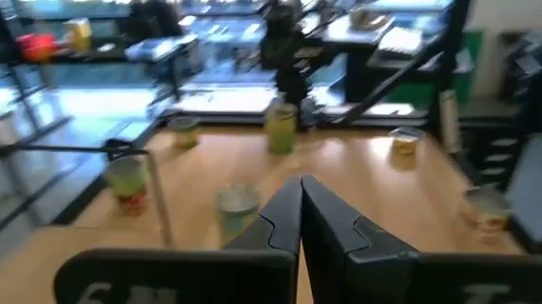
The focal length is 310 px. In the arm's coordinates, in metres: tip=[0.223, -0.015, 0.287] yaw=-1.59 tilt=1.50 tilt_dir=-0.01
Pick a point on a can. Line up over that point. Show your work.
Can: at (238, 199)
Going straight down, the gripper lands: below the image
Error right in the image ≈ -0.054 m
Error up in the image ≈ 0.262 m
Image right, in the arm's axes = (cos(yaw), sin(yaw)) = (cos(-1.59), sin(-1.59)) = (-0.019, -1.000)
Image up, in the arm's axes = (-sin(yaw), cos(yaw)) = (1.000, -0.019)
Move = error right × image right + error up × image up = -0.054 × (-0.019, -1.000) + 0.262 × (1.000, -0.019) = (0.263, 0.049) m
Target = tip + move = (0.223, -0.015) + (0.263, 0.049) = (0.486, 0.034) m
Distance to move = √(0.263² + 0.049²) = 0.268 m
Already lined up (within 0.02 m)? 0.268 ≥ 0.02, so no
